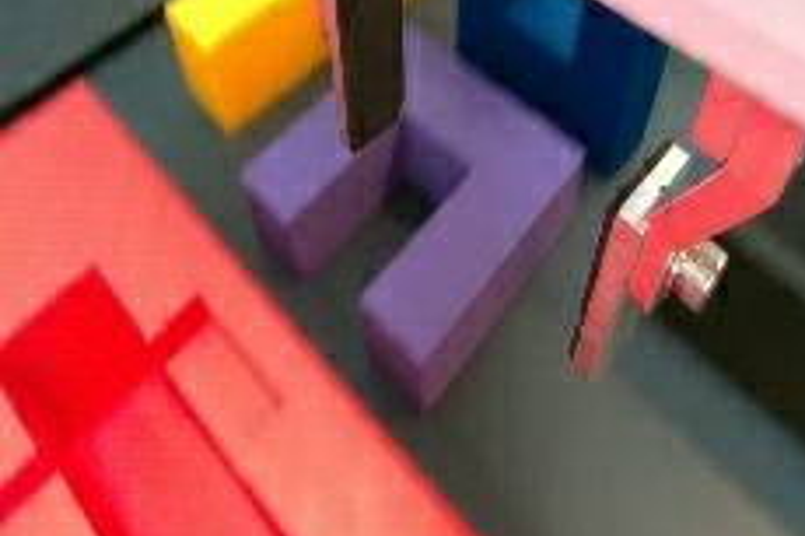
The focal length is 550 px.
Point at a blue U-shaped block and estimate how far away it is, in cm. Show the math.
Location: (575, 61)
Opposite edges: (460, 1), (644, 117)
Size in the image = sqrt((644 - 460)^2 + (117 - 1)^2) = 218 px
True size: about 9.9 cm
Depth = focal length * true size / size in the image = 550 * 9.9 / 218 = 25.0 cm
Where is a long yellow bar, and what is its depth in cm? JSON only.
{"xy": [246, 33], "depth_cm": 25.1}
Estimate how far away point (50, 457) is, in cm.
15.2
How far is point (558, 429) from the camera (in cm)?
20.5
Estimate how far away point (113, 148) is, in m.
0.189
